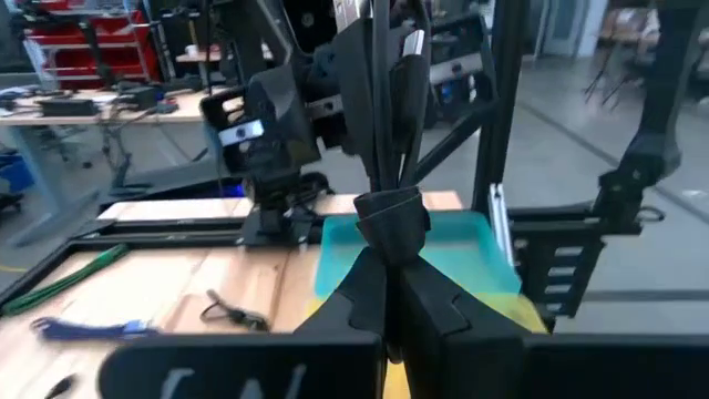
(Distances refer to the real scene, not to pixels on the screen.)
| Euclidean distance the spot at pixel <199, 292> to the spot at pixel <30, 241> | 270.0 cm |
| the spot at pixel <109, 288> z-depth | 55.3 cm |
| farther from camera (the spot at pixel <59, 146> vs the spot at pixel <236, 124>) | the spot at pixel <59, 146> |
| the spot at pixel <199, 292> camera depth | 54.1 cm |
| the spot at pixel <168, 307> distance from viewpoint | 51.4 cm |
| the spot at pixel <390, 267> distance to camera | 9.1 cm |
